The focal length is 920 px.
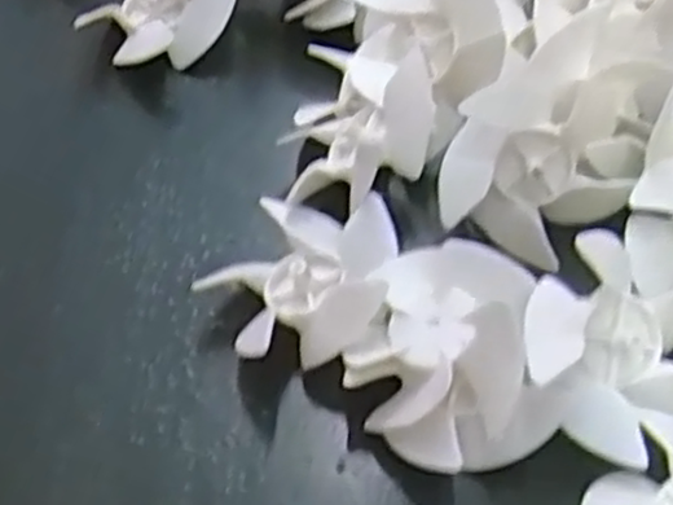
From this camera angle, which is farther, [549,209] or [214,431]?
[549,209]

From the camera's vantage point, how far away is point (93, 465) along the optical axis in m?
0.188

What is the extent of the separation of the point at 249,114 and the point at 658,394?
0.123 metres

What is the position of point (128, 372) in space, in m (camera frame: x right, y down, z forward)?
(-0.045, 0.026, 0.201)

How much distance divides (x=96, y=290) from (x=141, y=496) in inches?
2.04

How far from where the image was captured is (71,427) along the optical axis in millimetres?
193

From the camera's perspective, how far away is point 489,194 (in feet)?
0.684

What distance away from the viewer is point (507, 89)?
20.1cm

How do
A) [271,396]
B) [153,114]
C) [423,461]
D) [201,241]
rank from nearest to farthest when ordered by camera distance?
[423,461]
[271,396]
[201,241]
[153,114]

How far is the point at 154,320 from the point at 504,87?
93 mm

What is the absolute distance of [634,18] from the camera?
20.8 centimetres

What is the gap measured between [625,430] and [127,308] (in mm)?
110

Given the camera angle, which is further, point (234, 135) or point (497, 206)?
point (234, 135)

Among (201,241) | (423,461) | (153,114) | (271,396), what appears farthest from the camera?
(153,114)

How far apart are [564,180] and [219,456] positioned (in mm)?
96

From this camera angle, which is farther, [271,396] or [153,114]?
[153,114]

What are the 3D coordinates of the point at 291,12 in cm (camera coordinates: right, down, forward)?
(-1.2, -6.7, 25.8)

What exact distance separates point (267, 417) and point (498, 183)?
0.073 meters

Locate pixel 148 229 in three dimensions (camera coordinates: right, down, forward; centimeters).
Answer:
(-4.5, -0.5, 22.2)

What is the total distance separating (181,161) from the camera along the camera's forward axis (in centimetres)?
23.4

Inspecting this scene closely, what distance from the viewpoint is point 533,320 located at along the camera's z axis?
17.5cm

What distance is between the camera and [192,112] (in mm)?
247

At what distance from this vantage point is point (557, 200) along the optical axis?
20.8 cm
